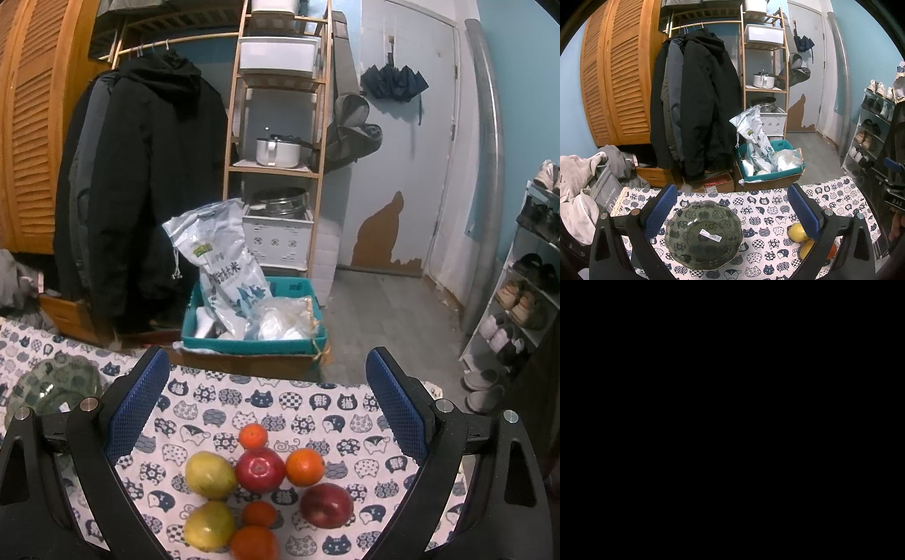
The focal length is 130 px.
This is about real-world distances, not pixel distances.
The distance from point (759, 219) to point (703, 166) is 41.9 cm.
Between point (703, 166) and point (781, 105), the one closer to the camera is point (703, 166).
Of the pair point (764, 55) and point (669, 98), the one farther out is point (764, 55).
